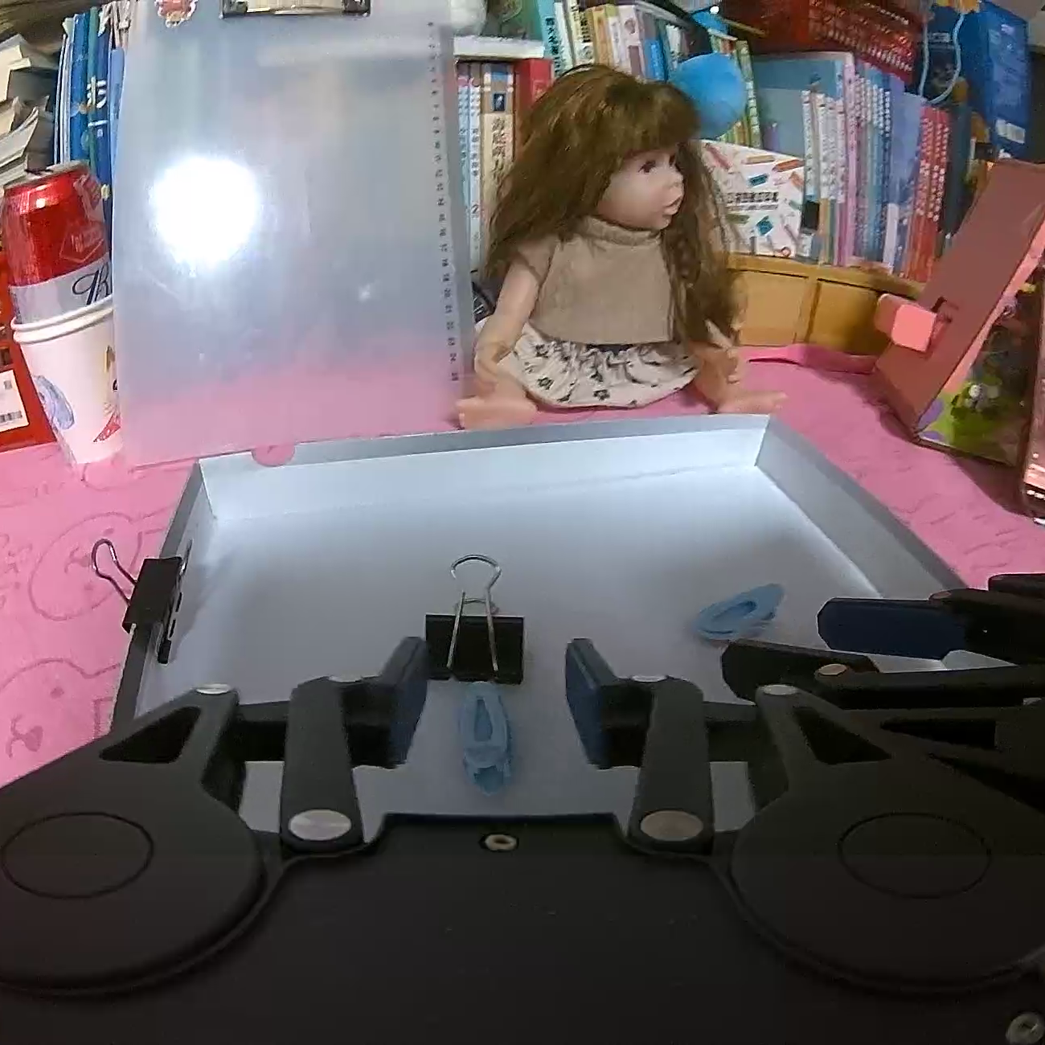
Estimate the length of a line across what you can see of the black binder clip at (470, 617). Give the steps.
Physical size ~ 3.3 cm
Edges: (425, 616), (522, 620)
Size in the image = sqrt((522 - 425)**2 + (620 - 616)**2) = 97 px
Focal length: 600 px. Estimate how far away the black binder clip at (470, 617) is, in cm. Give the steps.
Distance from the camera = focal length * physical size / size in the image = 600 * 3.3 / 97 = 20.4 cm
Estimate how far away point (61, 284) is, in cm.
24.7
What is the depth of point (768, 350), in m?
0.48
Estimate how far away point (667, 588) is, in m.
0.23
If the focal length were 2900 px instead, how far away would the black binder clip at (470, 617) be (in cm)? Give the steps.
Distance from the camera = focal length * physical size / size in the image = 2900 * 3.3 / 97 = 98.7 cm
